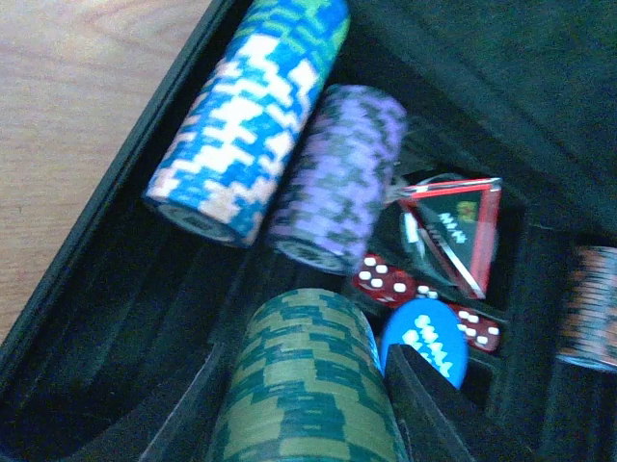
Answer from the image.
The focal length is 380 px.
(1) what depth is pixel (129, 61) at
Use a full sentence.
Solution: From the viewpoint of this photo, pixel (129, 61) is 153 millimetres away.
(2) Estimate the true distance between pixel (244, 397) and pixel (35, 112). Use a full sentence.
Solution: distance from pixel (244, 397) to pixel (35, 112) is roughly 130 millimetres
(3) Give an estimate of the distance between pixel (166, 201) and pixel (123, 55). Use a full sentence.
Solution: Pixel (166, 201) and pixel (123, 55) are 79 millimetres apart.
